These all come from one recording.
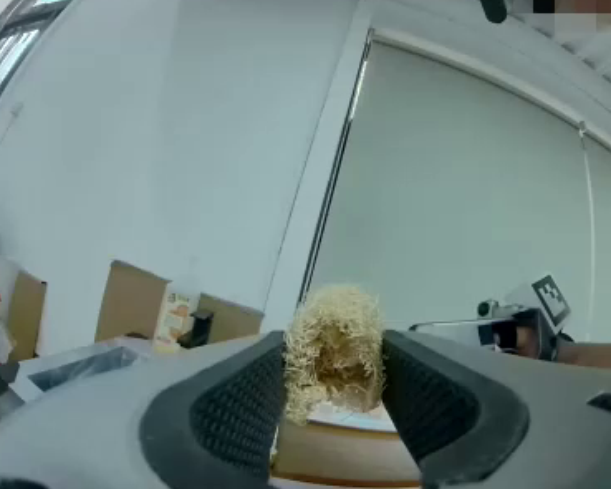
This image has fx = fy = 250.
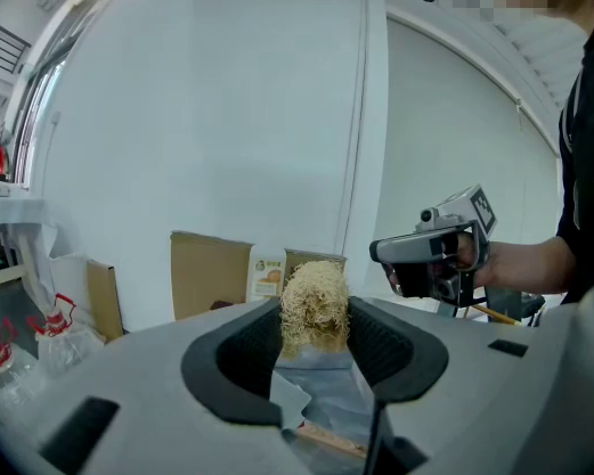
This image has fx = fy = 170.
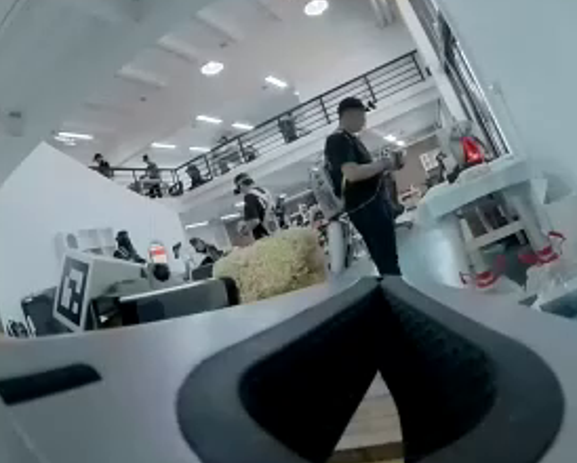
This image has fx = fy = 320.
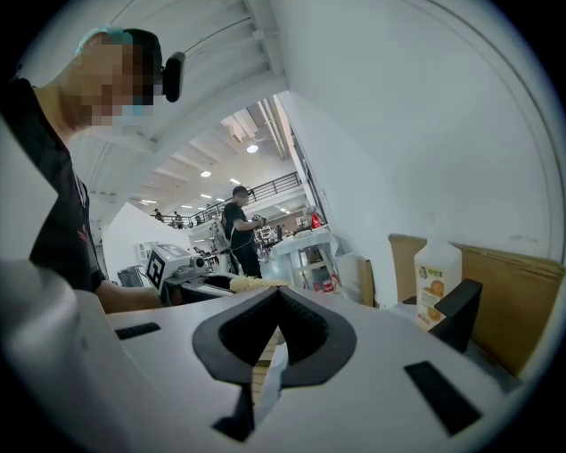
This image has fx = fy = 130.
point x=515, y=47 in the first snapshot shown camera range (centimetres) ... 94.9
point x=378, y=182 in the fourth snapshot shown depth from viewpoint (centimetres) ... 51.8
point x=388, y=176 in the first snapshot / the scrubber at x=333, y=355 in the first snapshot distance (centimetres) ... 116.0
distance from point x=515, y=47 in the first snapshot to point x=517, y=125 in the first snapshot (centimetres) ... 52.5
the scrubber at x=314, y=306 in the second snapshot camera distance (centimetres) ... 10.5
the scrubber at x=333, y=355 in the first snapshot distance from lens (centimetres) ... 9.4
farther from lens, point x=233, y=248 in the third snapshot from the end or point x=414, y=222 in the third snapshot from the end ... point x=414, y=222 in the third snapshot from the end
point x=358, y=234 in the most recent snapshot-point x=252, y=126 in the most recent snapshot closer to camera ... point x=358, y=234 in the most recent snapshot
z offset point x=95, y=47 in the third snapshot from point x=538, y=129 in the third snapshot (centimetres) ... 76.3
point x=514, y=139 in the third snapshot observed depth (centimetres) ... 185.1
